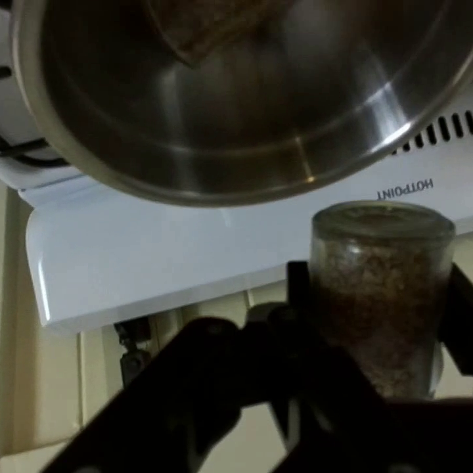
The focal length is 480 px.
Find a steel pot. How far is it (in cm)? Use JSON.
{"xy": [243, 130], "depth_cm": 25.9}
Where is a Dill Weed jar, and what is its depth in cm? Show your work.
Position in the image: (380, 257)
Opposite edges: (312, 291), (442, 305)
Span in the image = √((442 − 312)² + (305 − 291)²) = 131 px
True span ≈ 3.8 cm
Distance from the camera = focal length × true span ÷ span in the image = 480 × 3.8 ÷ 131 = 13.9 cm
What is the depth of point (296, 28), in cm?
24.9
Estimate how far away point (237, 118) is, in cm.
25.8
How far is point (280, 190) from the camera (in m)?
0.26
